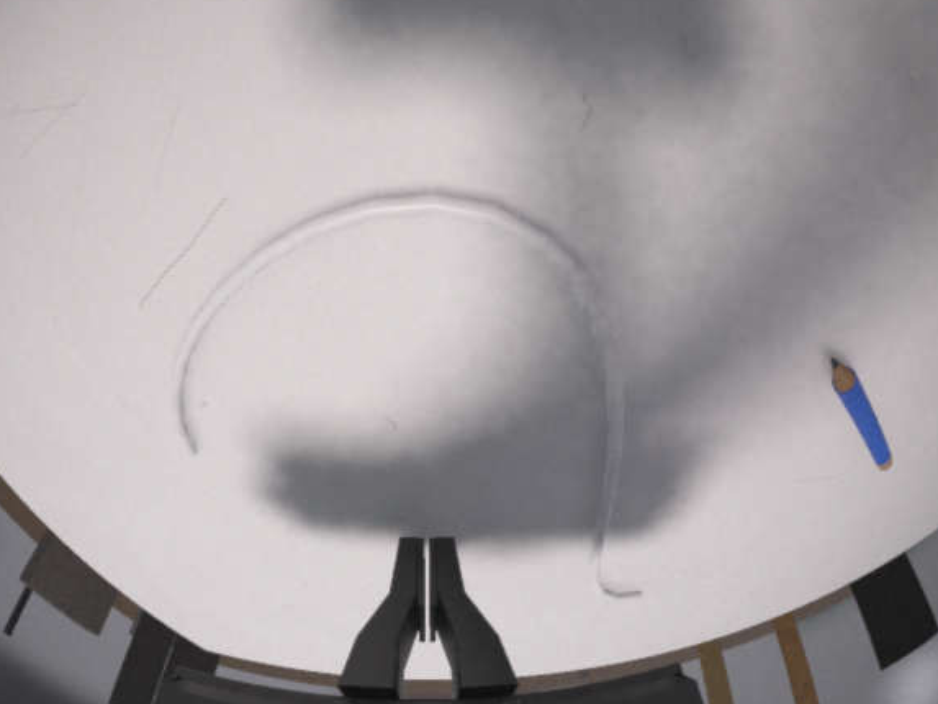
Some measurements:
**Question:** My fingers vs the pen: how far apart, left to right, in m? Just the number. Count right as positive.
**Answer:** 0.135

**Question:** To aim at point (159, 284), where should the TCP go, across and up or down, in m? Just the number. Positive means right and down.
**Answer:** -0.062, -0.086

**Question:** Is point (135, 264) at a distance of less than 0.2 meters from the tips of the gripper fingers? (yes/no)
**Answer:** yes

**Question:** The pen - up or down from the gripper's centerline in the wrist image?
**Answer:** up

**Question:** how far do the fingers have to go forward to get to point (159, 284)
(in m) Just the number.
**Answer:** 0.007

